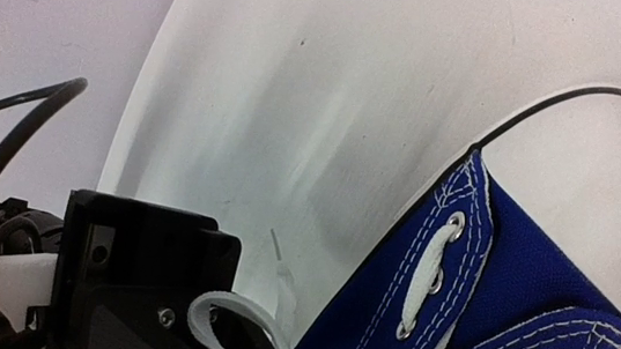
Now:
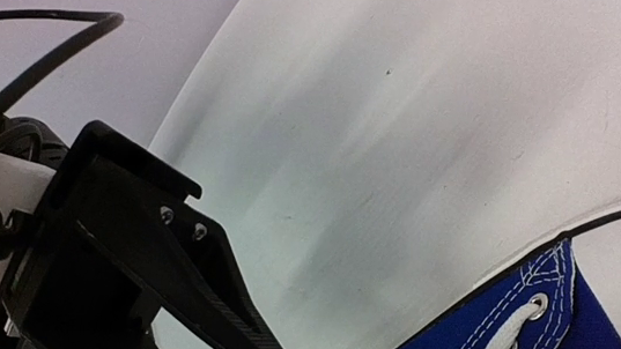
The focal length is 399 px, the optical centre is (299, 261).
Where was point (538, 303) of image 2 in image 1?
[455, 222]
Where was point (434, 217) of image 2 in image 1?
[358, 169]
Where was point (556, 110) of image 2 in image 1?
[463, 38]
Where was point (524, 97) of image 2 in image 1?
[430, 34]
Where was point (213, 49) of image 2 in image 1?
[148, 58]
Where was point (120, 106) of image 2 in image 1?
[68, 130]
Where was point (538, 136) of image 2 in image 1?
[448, 67]
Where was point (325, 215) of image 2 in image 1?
[259, 191]
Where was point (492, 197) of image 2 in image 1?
[411, 136]
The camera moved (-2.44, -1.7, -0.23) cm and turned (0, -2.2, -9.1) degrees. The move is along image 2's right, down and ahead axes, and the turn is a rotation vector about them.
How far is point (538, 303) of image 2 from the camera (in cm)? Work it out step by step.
Match in image 1: (455, 222)
Lens distortion: too large to triangulate
Depth ≈ 11.3 cm
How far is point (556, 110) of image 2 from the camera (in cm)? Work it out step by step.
Match in image 1: (463, 38)
Lens distortion: too large to triangulate
Depth ≈ 14.8 cm
